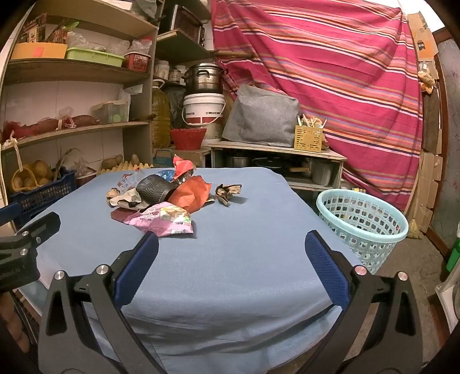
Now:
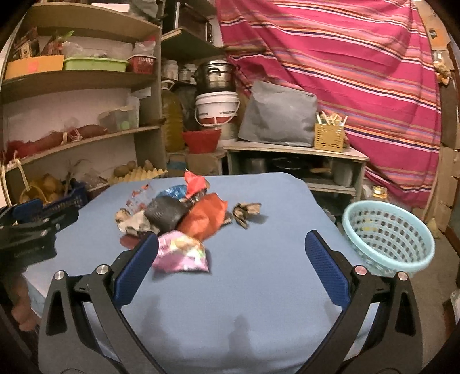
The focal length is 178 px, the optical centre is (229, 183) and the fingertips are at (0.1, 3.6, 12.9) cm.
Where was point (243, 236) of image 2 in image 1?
[225, 212]
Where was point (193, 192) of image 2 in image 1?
[181, 173]
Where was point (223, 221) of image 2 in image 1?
[207, 199]
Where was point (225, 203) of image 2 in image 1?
[209, 185]
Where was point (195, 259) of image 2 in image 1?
[182, 224]
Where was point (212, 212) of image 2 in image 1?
[197, 191]
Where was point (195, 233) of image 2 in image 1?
[182, 206]
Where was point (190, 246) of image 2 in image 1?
[178, 212]
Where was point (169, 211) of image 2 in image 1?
[159, 187]
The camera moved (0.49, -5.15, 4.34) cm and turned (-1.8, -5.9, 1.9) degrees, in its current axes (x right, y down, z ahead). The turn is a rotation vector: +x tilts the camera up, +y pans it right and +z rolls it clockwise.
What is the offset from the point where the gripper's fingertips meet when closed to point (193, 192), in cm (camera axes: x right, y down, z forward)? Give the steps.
In image 1: (181, 173)
Lens distortion: small
With the camera's turn undone = (181, 173) rotated by (1.8, 5.9, -1.9) degrees = (200, 169)
Disparity in y = 169 - 192 = -23 px
Pixels from centre = 169 - 183 = -14 px
Depth = (focal length * move down - pixels from centre * move ahead) / disparity = (178 * (-5.15) - (-14) * 4.34) / (-23) = (-916.7 - (-60.76)) / (-23) = -855.94 / (-23) = 37.2 cm
Right of the camera = (x - centre x) * depth / focal length = (193 - 229) * 37.2 / 178 = -7.5 cm
Down from the camera = (y - centre y) * depth / focal length = (192 - 183) * 37.2 / 178 = 1.9 cm
From the fingertips = (right, down, depth) - fingertips = (-7.5, 1.9, 37.2) - (0.1, 3.6, 12.9) = (-7.6, -1.7, 24.3) cm
Between the fingers? no
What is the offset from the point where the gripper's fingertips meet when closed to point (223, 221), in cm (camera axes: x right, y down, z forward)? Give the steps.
In image 1: (207, 199)
Lens distortion: small
With the camera's turn undone = (207, 199) rotated by (1.8, 5.9, -1.9) degrees = (226, 194)
Disparity in y = 194 - 221 = -27 px
Pixels from centre = 194 - 183 = 11 px
Depth = (focal length * move down - pixels from centre * move ahead) / disparity = (178 * (-5.15) - 11 * 4.34) / (-27) = (-916.7 - 47.74) / (-27) = -964.44 / (-27) = 35.7 cm
Right of the camera = (x - centre x) * depth / focal length = (223 - 229) * 35.7 / 178 = -1.2 cm
Down from the camera = (y - centre y) * depth / focal length = (221 - 183) * 35.7 / 178 = 7.6 cm
From the fingertips = (right, down, depth) - fingertips = (-1.2, 7.6, 35.7) - (0.1, 3.6, 12.9) = (-1.3, 4.0, 22.8) cm
Between the fingers? no
